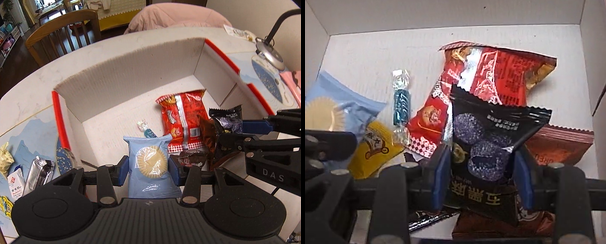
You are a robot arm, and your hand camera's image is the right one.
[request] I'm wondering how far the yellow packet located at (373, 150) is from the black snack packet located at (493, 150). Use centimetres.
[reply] 14.5 cm
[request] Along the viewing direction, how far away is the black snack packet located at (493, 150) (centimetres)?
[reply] 14.0 cm
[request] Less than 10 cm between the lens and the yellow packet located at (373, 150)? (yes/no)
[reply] No
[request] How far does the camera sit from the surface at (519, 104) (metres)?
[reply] 0.230 m
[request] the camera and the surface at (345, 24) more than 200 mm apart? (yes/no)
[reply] Yes
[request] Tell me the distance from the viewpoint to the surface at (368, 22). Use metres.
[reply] 0.309 m
